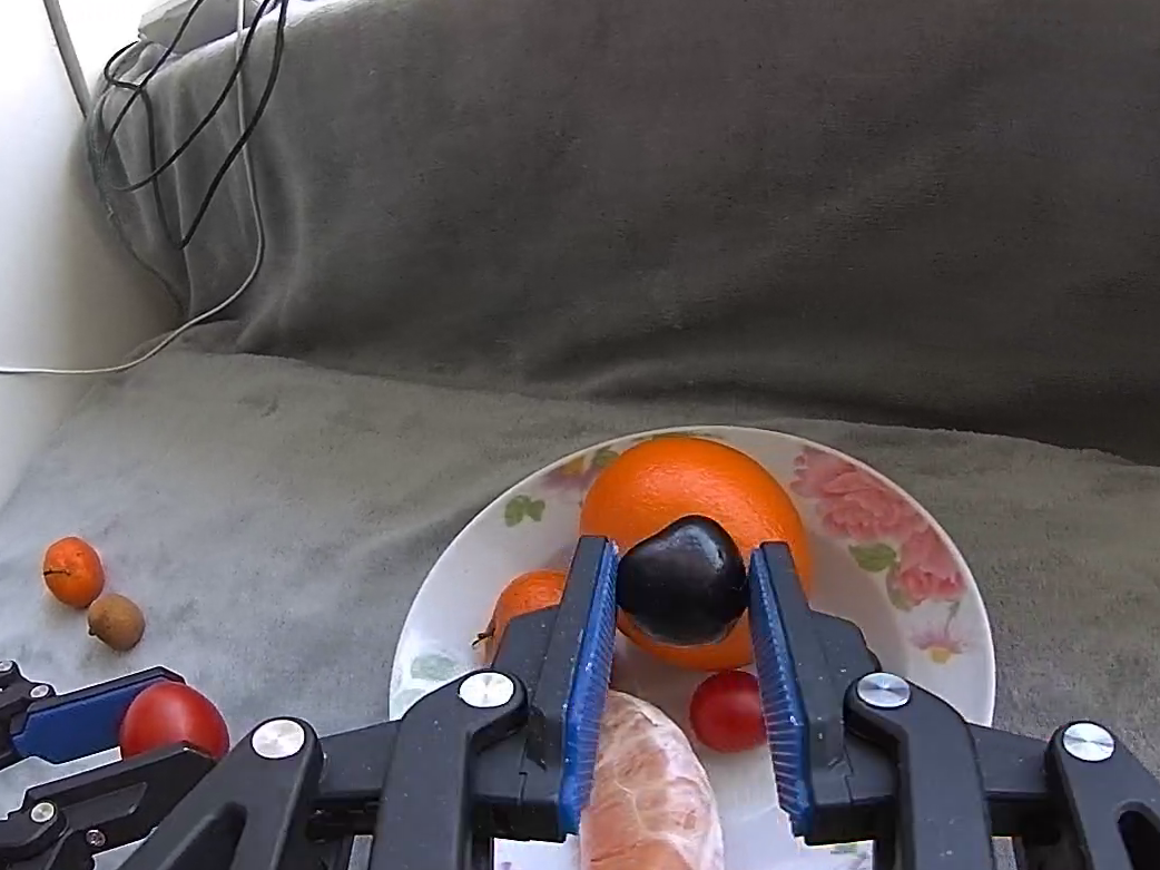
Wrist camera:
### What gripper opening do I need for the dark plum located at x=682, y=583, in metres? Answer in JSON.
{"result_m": 0.024}

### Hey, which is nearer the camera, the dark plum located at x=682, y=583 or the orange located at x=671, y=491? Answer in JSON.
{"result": "dark plum"}

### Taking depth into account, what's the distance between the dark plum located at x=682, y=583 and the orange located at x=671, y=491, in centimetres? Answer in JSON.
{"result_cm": 6.5}

